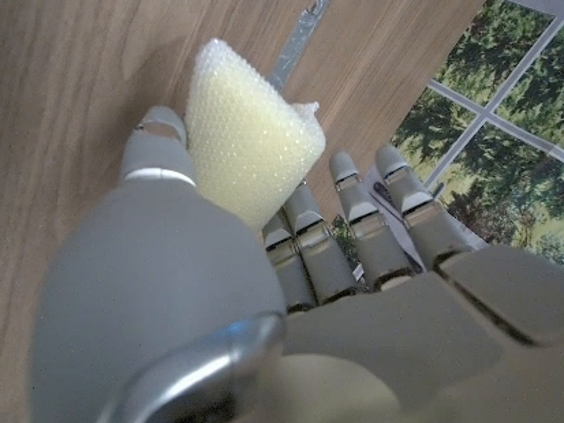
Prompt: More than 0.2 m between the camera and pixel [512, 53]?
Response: yes

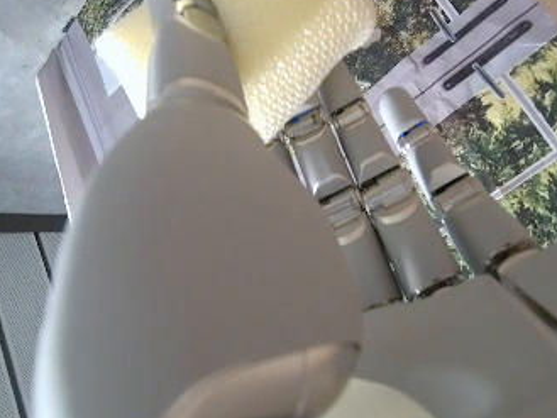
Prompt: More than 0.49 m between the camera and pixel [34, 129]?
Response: yes

